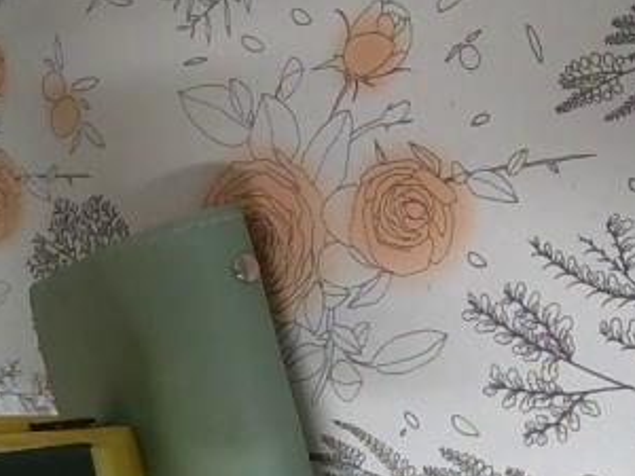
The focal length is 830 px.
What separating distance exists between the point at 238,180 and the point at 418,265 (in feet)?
0.179

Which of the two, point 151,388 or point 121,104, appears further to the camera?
point 121,104

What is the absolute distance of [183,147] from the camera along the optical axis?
8.73 inches

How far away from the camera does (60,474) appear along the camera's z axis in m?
0.162

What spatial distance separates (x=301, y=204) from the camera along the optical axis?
201 mm

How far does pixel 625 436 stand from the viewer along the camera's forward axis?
160 mm

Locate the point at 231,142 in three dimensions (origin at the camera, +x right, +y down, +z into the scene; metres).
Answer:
(-0.021, -0.024, 0.212)

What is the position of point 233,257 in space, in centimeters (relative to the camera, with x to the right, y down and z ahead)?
(-2.0, 0.4, 20.1)

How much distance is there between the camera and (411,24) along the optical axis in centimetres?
18.1

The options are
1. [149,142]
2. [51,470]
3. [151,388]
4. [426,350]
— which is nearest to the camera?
[51,470]

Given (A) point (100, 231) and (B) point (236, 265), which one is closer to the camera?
(B) point (236, 265)

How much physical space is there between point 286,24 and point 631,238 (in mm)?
96

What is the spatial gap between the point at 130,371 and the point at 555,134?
0.117 metres

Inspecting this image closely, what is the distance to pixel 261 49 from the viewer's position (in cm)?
20.5

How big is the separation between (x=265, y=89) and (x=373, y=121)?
0.032 m

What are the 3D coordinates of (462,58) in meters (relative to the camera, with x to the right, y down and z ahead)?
(0.031, -0.038, 0.174)

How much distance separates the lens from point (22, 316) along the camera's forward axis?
0.868 ft

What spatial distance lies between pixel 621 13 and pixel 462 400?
8.7cm

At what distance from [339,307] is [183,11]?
88mm

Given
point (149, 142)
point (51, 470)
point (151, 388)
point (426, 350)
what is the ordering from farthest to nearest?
1. point (149, 142)
2. point (151, 388)
3. point (426, 350)
4. point (51, 470)

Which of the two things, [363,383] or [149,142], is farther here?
[149,142]

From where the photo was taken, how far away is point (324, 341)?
20.0 centimetres

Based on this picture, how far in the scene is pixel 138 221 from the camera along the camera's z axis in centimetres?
23.3
